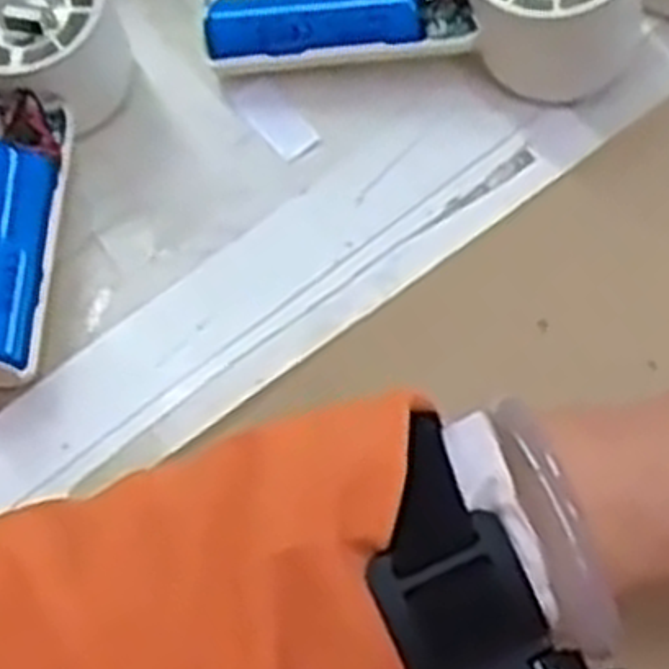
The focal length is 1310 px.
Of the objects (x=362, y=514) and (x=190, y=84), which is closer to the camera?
(x=362, y=514)

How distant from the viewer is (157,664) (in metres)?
0.31

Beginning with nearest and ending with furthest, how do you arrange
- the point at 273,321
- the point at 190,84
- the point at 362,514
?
the point at 362,514, the point at 273,321, the point at 190,84

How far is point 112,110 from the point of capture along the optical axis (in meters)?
0.46

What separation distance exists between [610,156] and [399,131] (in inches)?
2.85

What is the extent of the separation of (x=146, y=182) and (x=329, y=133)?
0.07 metres

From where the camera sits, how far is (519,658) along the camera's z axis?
1.071ft

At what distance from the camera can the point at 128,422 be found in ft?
1.36

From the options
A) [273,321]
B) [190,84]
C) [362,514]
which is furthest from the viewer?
[190,84]

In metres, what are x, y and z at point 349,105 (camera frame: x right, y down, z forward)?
(0.005, -0.080, 0.456)

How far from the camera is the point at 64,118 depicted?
1.457 ft

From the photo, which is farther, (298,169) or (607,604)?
(298,169)

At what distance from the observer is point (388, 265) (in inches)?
17.20

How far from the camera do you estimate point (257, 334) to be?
42.7cm

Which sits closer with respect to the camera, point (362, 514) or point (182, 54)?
point (362, 514)

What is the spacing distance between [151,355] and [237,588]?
0.451ft

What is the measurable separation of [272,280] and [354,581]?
0.15 meters

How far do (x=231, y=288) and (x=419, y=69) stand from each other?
0.336 ft

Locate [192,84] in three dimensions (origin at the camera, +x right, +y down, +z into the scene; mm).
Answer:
(-52, -91, 475)

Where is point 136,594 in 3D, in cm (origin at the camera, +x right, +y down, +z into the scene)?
(-4.7, 6.2, 30.8)

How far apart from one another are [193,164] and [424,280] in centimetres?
9.4

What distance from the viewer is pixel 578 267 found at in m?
0.43

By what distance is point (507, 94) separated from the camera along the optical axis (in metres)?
0.46
